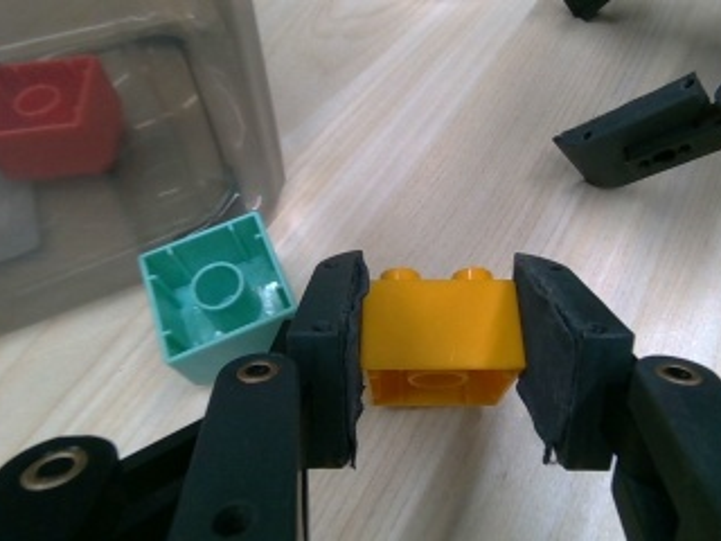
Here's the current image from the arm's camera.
The estimated distance from the surface at 25,201 to the surface at 174,199 is 1.8 in.
In camera coordinates, the mint-green brick near 217,296 has a depth of 5.1 in.
From the lens, the orange building brick near 440,339 is about 3.5 in away.
